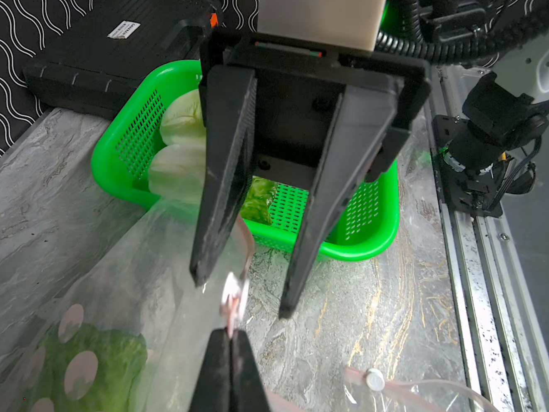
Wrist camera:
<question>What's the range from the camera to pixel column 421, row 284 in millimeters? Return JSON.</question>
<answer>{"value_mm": 399}</answer>
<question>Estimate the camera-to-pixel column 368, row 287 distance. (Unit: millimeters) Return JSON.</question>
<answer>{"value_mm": 387}</answer>
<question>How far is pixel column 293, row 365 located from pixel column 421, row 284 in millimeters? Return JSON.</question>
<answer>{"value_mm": 195}</answer>
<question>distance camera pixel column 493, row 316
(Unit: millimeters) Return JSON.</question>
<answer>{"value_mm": 390}</answer>
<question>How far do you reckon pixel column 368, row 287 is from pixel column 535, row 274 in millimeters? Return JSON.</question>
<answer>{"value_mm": 220}</answer>
